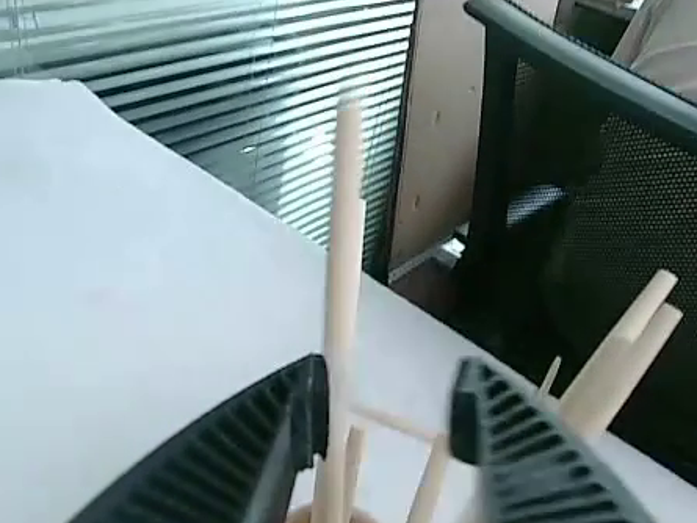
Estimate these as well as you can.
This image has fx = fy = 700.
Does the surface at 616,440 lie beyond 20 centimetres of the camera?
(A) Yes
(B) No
A

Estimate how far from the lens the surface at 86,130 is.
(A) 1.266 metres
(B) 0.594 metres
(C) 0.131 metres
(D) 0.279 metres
B

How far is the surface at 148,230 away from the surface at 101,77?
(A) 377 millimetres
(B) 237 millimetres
A

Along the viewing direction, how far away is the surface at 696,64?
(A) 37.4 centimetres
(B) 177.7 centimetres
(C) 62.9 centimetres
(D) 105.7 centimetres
C

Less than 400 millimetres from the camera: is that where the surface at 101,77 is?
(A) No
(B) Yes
A

